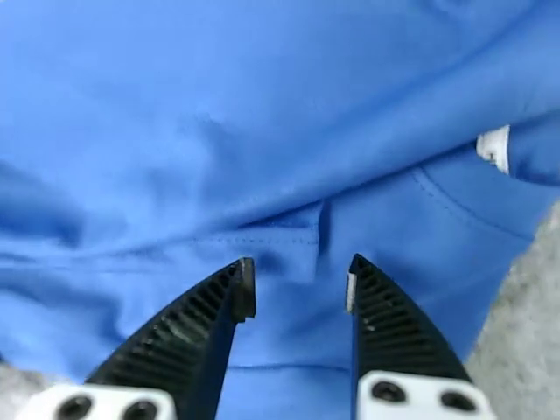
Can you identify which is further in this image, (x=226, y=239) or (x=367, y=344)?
(x=226, y=239)

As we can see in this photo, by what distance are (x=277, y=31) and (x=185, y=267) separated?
8.2 cm

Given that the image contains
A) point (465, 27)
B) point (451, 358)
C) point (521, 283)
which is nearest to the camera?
point (451, 358)

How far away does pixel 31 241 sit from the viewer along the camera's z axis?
139 millimetres

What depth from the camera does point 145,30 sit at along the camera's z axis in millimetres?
129

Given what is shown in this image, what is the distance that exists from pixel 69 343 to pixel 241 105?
0.103 m

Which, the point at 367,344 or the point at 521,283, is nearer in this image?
the point at 367,344

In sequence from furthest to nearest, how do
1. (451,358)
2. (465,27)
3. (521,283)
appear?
1. (521,283)
2. (465,27)
3. (451,358)

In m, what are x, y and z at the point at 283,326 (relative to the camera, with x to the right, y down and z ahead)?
(0.005, 0.042, 0.137)

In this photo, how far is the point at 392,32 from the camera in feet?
0.408

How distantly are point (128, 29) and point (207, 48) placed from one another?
0.087ft

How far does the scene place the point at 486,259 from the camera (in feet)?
0.407

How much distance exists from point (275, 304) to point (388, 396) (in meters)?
0.063

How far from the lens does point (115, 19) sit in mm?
129

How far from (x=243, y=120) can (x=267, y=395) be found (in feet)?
0.320

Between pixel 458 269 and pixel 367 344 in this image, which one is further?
pixel 458 269

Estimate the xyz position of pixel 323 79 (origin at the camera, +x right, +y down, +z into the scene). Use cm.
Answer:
(1.7, -4.0, 12.8)

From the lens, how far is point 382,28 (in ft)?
0.409

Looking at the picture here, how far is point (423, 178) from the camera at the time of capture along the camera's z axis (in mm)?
122

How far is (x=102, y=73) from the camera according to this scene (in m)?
0.133

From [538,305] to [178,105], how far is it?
0.149 metres

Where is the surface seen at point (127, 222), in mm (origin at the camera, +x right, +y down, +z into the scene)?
(-48, 6, 134)

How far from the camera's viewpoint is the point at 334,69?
0.416 feet
